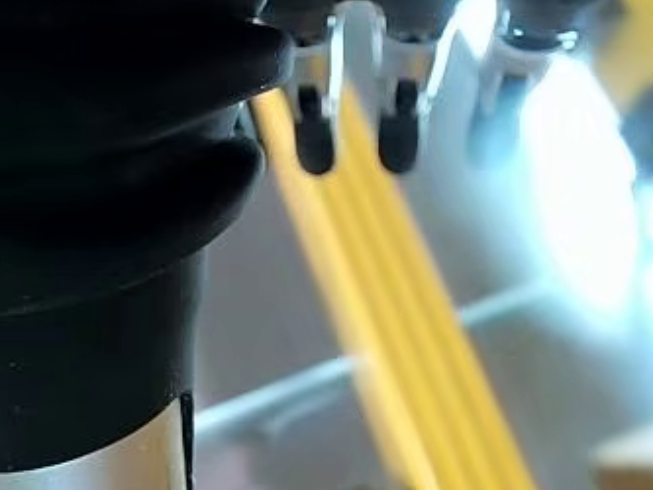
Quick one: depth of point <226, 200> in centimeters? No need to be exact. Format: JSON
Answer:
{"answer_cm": 7}
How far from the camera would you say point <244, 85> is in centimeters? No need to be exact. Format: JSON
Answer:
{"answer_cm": 6}
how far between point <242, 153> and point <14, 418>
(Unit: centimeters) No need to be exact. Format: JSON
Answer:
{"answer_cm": 4}
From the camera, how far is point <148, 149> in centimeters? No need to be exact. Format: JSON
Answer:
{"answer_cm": 6}
